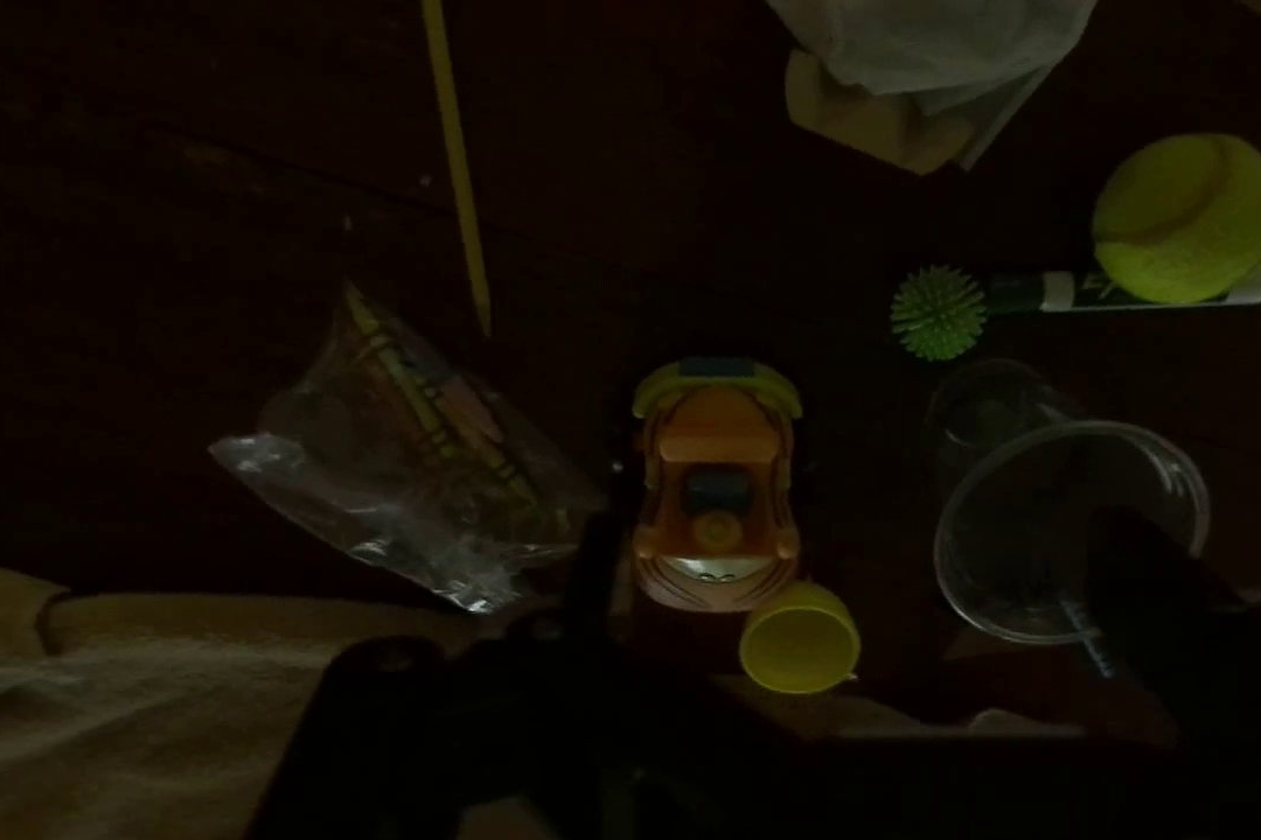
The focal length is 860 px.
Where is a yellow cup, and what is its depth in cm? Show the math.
Pixel: (802, 642)
Edges: (752, 678), (847, 611)
Size in the image = √((847 - 752)² + (678 - 611)²) = 116 px
Actual size ≈ 6.0 cm
Depth = focal length × actual size / size in the image = 860 × 6.0 / 116 = 44.5 cm
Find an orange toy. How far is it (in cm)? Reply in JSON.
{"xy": [716, 467], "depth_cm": 35.3}
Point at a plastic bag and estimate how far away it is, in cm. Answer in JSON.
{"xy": [404, 455], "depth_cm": 39.4}
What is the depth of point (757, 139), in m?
0.35
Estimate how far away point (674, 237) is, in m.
0.36
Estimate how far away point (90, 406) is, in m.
0.40
